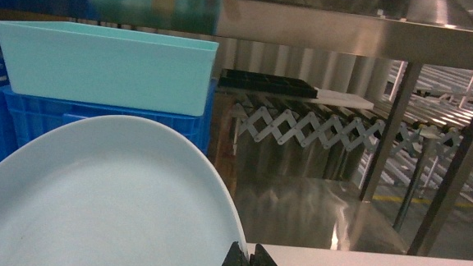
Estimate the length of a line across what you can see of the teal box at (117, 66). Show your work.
True size ≈ 30.4 cm
Edge pixels: (3, 52), (209, 79)
Apparent size = √((209 - 3)² + (79 - 52)²) = 208 px
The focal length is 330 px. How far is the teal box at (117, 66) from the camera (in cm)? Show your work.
Distance from the camera = focal length × true size / apparent size = 330 × 30.4 / 208 = 48.2 cm
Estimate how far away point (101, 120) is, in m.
0.162
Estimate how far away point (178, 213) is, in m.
0.140
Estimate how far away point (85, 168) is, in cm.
17.3
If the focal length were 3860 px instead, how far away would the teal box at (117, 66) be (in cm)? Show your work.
Distance from the camera = focal length × true size / apparent size = 3860 × 30.4 / 208 = 564.2 cm
